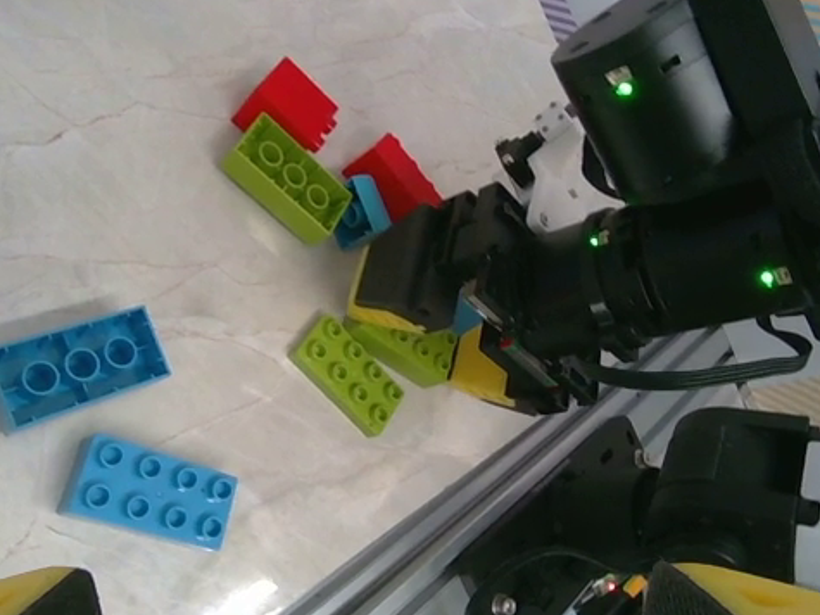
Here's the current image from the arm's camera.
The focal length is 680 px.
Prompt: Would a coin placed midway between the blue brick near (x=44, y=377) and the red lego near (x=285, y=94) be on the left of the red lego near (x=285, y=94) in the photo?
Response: yes

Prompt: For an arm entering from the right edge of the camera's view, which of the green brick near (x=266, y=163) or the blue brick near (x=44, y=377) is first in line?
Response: the green brick

